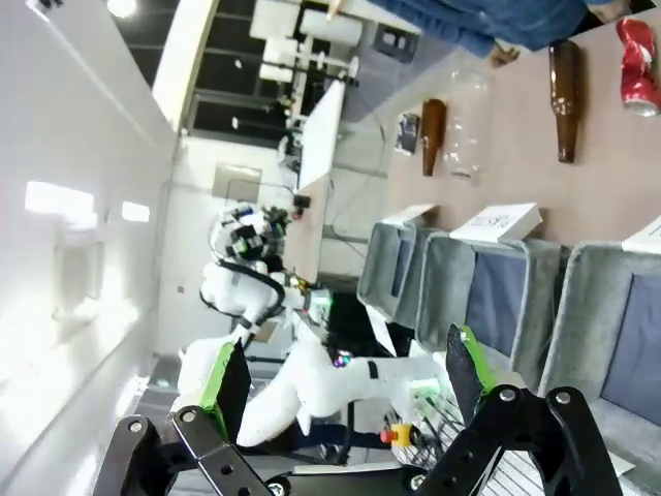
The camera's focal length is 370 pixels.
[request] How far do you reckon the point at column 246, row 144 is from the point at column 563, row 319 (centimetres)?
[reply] Measured point to point, the point at column 246, row 144 and the point at column 563, row 319 are 599.3 centimetres apart.
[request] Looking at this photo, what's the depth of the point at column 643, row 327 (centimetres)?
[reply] The camera is separated from the point at column 643, row 327 by 32.3 centimetres.
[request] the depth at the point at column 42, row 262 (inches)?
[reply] Seen from the camera, the point at column 42, row 262 lies at a depth of 79.9 inches.
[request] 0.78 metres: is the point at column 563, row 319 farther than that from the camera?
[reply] No
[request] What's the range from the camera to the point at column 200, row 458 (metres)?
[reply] Seen from the camera, the point at column 200, row 458 lies at a depth of 0.082 metres.
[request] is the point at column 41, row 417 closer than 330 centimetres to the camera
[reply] Yes
